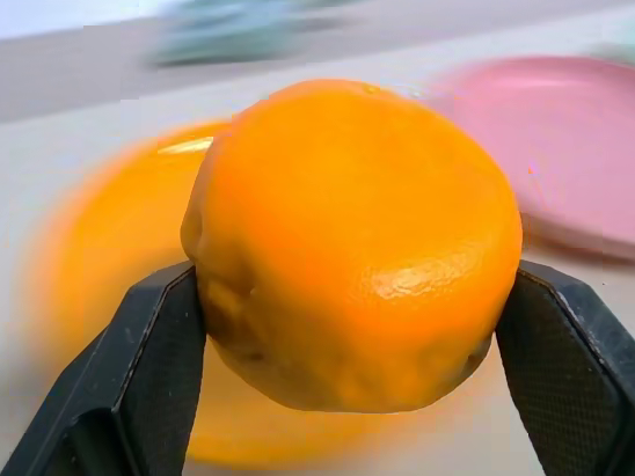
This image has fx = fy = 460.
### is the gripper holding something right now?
Yes, it has a round orange object between its fingers.

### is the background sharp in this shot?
No, the background is quite blurry.

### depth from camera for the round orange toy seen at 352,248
Around 7.1 centimetres.

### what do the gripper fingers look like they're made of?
Dark plastic or rubber

